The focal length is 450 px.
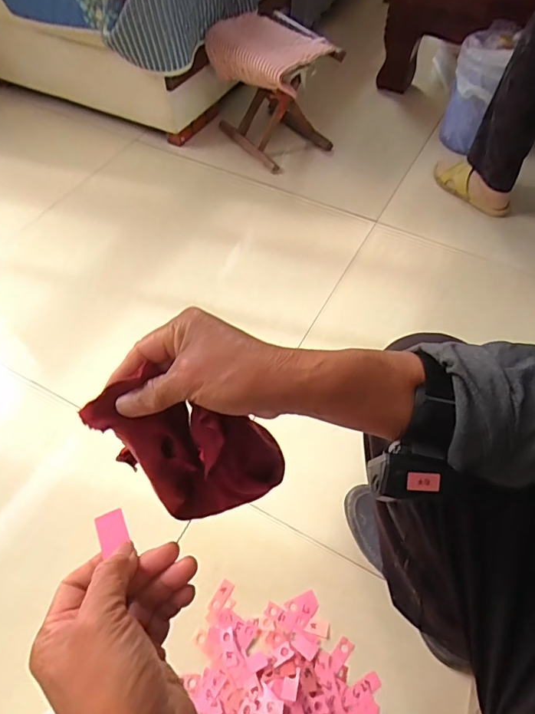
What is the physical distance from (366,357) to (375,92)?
5.037ft

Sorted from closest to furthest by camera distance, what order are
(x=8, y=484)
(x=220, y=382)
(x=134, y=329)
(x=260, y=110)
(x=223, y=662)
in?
(x=220, y=382) → (x=223, y=662) → (x=8, y=484) → (x=134, y=329) → (x=260, y=110)

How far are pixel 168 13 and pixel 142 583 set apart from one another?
4.195 feet

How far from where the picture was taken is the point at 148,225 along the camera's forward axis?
1.16m

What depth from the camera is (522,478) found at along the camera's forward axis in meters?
0.33

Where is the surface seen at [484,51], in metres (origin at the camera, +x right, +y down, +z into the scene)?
(0.553, -0.779, 1.160)

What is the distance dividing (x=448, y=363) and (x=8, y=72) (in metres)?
1.69

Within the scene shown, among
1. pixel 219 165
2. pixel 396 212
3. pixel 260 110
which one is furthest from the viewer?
pixel 260 110

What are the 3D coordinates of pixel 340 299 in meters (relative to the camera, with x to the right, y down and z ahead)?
(0.170, -0.134, 1.056)

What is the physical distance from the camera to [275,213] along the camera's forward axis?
3.852 ft

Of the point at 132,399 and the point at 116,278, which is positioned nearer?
the point at 132,399

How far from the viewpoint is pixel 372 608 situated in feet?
2.29

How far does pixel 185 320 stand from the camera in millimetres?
329

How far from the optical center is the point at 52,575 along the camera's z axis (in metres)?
0.79

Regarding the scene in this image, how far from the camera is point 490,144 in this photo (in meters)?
1.08

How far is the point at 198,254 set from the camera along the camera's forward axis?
111.8 centimetres

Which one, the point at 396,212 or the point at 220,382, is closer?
the point at 220,382

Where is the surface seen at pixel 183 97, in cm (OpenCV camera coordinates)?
(-24.0, -74.1, 129.8)

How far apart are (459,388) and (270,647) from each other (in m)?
0.55

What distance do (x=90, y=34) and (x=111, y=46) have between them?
0.291 ft

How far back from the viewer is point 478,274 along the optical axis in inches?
43.28

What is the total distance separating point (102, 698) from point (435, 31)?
1.82 meters

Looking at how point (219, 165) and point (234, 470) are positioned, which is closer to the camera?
point (234, 470)
